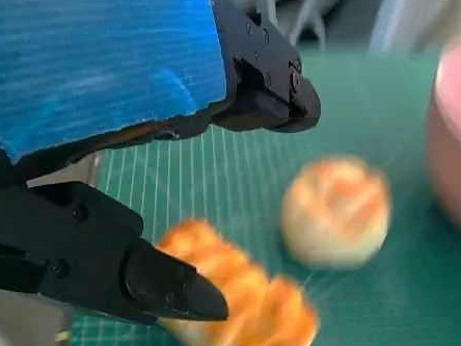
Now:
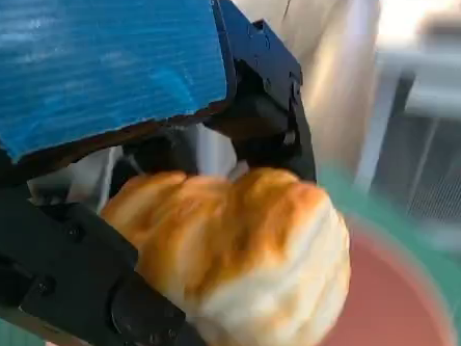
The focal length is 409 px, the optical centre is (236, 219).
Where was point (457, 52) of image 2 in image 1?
out of view
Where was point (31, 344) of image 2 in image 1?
[323, 139]
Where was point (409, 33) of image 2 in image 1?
out of view
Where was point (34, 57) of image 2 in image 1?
on the gripper
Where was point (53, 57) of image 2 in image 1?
on the gripper
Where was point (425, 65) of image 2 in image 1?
out of view
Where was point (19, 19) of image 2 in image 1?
on the gripper
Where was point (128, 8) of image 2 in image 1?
on the gripper
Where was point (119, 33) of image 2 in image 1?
on the gripper
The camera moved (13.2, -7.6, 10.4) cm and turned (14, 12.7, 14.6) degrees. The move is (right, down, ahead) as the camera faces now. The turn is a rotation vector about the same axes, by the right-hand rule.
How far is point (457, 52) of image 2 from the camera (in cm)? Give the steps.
Same point in image 1: out of view, so can't triangulate
Estimated depth ≈ 83.0 cm
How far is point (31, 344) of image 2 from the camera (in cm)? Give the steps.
Same point in image 1: (323, 139)
Lens distortion: small
Corrected for the turn = (323, 139) rotated by (-14, -12.7, -14.6) degrees = (221, 233)
Disparity in x = 221 − 31 = 190 px
Pixels from centre = 221 − 236 = -15 px
Depth = (focal length × move right − pixels from centre × move ahead) / disparity = (409 × 13.2 − (-15) × 10.4) / 190 = (5398.8 − (-156)) / 190 = 5554.8 / 190 = 29.2 cm
